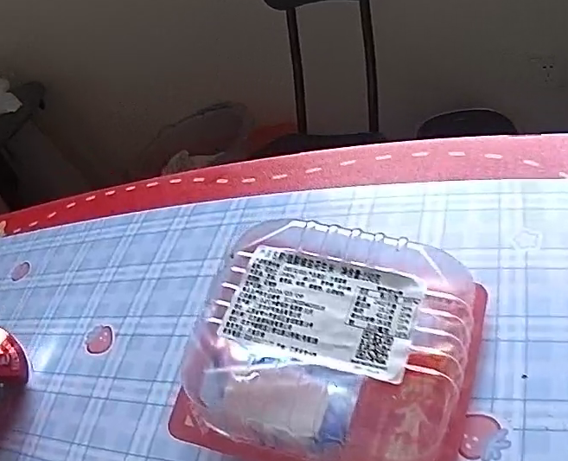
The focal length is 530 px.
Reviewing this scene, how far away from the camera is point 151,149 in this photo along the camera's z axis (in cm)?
136.0

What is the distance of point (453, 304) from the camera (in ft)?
0.746

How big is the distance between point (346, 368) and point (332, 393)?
14 mm

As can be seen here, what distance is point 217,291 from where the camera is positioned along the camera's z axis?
0.241 m

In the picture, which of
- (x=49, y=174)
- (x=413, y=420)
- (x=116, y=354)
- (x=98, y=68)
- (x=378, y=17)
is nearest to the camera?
(x=413, y=420)

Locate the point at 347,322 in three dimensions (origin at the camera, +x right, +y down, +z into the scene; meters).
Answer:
(0.026, 0.038, 0.217)

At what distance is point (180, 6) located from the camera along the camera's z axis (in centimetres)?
113.2

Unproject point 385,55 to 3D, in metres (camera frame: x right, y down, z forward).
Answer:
(0.218, -0.411, 1.173)

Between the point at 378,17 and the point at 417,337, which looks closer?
the point at 417,337

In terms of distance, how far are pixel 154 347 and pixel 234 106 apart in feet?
3.360

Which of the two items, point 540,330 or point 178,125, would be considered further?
point 178,125

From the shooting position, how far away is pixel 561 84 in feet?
3.734

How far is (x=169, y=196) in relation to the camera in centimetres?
46.9

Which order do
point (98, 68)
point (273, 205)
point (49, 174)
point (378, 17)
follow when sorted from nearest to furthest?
point (273, 205), point (378, 17), point (98, 68), point (49, 174)

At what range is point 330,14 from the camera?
3.640 feet

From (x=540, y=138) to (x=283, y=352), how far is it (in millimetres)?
268

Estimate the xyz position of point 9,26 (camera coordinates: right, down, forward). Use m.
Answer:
(-0.710, -0.558, 1.175)

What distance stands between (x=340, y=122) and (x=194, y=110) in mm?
364

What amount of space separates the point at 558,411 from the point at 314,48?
1.084m

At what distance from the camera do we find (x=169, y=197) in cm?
46.9

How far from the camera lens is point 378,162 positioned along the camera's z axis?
1.306 feet

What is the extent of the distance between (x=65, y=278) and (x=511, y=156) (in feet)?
1.234

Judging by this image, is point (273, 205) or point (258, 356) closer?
point (258, 356)
